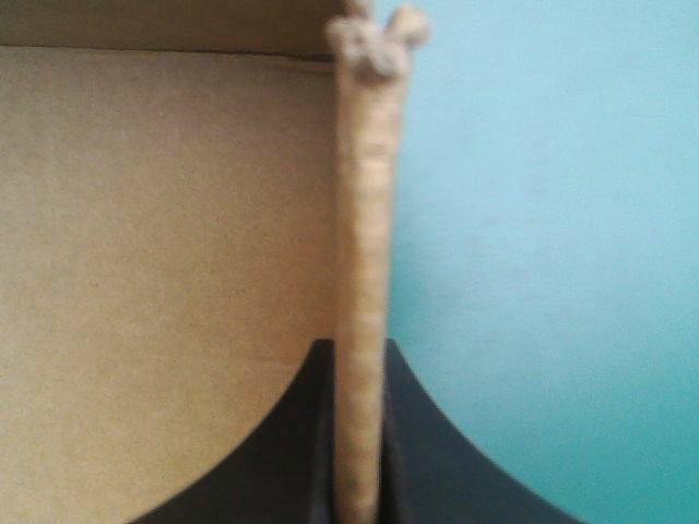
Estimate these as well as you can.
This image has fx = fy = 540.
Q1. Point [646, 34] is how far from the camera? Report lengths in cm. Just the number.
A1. 25

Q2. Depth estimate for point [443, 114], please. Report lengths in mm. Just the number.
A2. 255

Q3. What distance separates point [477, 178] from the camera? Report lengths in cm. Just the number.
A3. 25

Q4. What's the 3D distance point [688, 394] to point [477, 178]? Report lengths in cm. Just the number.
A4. 14

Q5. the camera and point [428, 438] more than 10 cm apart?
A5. no

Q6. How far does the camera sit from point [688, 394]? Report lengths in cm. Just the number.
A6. 25

